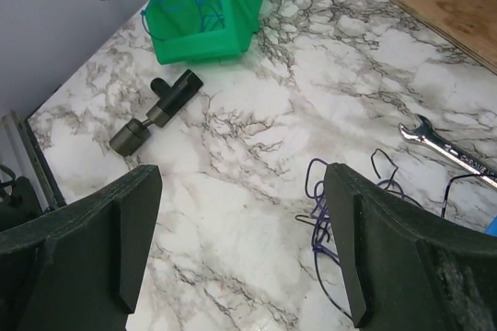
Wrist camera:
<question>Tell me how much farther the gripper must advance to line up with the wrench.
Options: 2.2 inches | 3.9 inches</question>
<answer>3.9 inches</answer>
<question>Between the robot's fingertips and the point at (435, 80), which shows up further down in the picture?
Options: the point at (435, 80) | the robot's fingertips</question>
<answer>the robot's fingertips</answer>
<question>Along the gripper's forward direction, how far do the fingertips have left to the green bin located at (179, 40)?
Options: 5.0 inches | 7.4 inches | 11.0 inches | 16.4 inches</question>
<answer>11.0 inches</answer>
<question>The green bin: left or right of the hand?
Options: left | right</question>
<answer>left</answer>
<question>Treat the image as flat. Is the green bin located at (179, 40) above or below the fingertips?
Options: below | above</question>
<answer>above</answer>
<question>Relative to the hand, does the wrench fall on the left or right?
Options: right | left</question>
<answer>right</answer>
